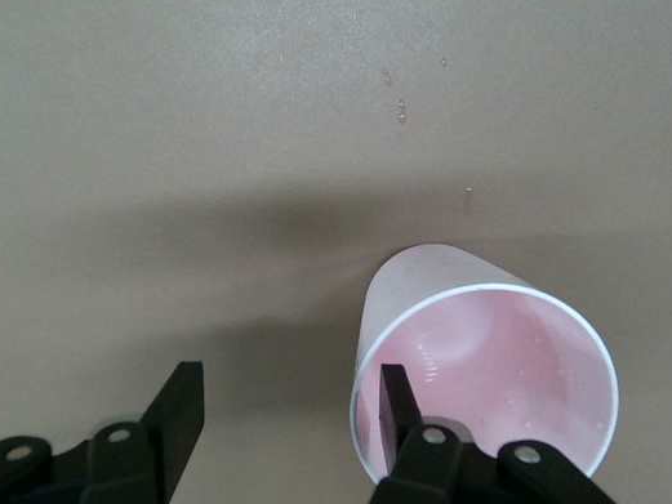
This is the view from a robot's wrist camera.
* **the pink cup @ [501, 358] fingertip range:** 9.2 centimetres.
